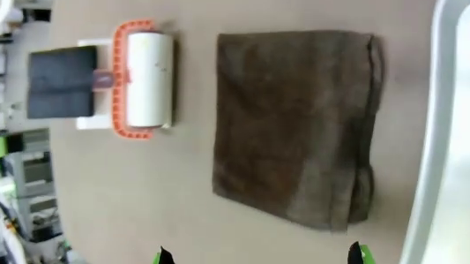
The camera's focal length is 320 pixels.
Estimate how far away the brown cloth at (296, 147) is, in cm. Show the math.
Physical span ≈ 16.2 cm
Edges: (294, 220), (301, 31)
Span in the image = √((301 − 294)² + (220 − 31)²) = 189 px
Depth = focal length × physical span ÷ span in the image = 320 × 16.2 ÷ 189 = 27.4 cm
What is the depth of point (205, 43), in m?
0.331
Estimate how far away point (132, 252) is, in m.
0.495
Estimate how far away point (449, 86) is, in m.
0.189
